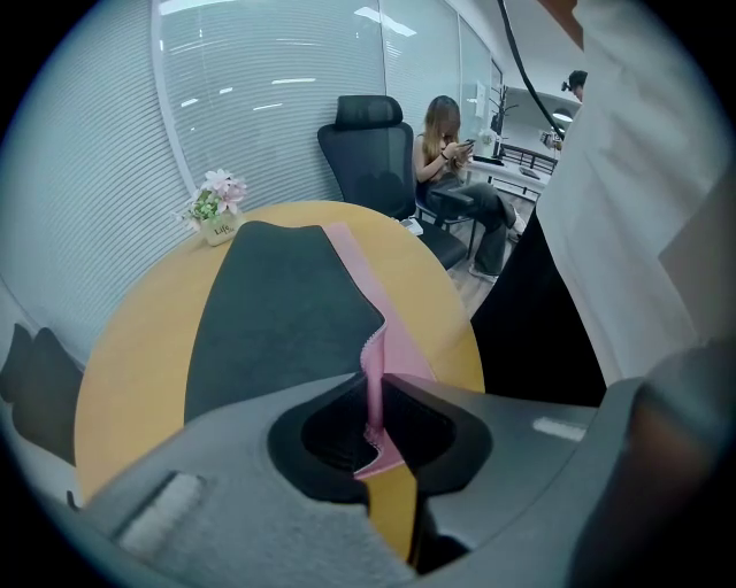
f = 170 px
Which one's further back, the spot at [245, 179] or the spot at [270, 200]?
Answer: the spot at [270, 200]
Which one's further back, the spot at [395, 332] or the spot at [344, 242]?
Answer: the spot at [344, 242]
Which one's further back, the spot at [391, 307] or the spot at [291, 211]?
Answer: the spot at [291, 211]
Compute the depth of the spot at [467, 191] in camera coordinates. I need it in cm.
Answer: approx. 77.4 centimeters
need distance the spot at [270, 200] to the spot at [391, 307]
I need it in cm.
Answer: approx. 81.5 centimeters
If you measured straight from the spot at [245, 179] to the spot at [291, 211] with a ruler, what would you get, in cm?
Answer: approx. 37.3 centimeters
